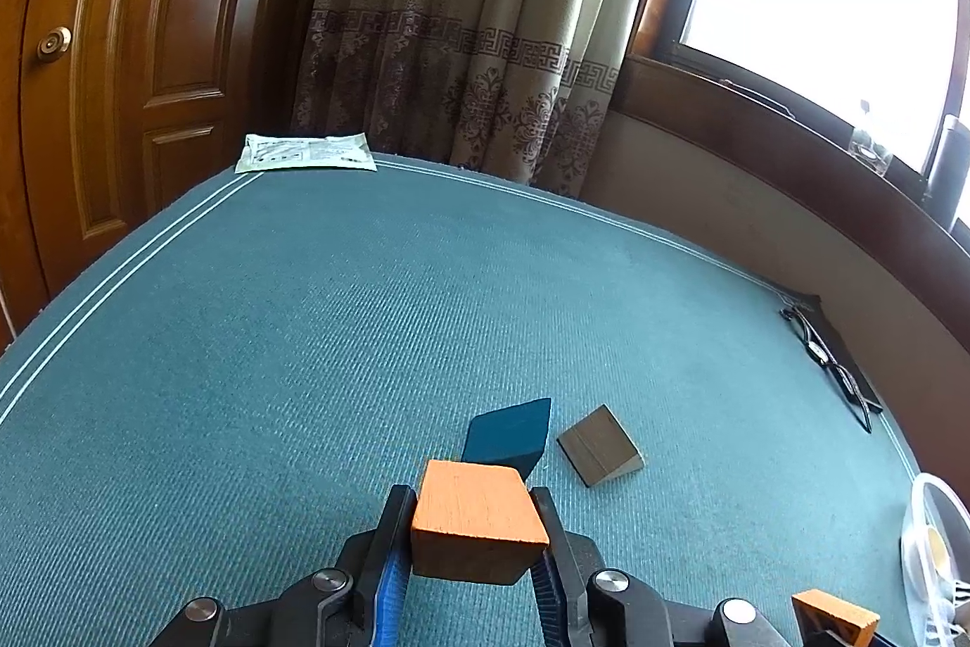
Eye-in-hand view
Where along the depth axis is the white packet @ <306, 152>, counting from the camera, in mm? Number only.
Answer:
386
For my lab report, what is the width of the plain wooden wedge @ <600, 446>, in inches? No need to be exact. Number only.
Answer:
1
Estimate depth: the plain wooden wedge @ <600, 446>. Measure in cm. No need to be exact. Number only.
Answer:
18
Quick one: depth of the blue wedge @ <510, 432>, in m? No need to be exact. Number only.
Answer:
0.17
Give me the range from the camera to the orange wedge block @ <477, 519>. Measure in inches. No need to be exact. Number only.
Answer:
4
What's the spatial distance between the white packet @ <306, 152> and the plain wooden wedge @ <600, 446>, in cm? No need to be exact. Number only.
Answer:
41
